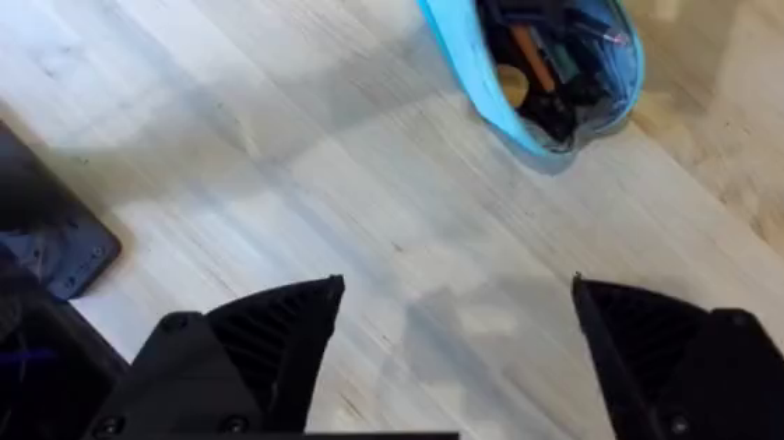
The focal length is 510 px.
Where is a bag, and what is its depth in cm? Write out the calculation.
Pixel: (579, 32)
Edges: (457, 77), (642, 77)
Apparent span = 642 - 457 = 185 px
Physical span ~ 13.5 cm
Depth = focal length * physical span / apparent span = 510 * 13.5 / 185 = 37.2 cm
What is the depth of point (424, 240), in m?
0.433
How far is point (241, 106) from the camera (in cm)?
44.8
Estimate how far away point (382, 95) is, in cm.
43.9
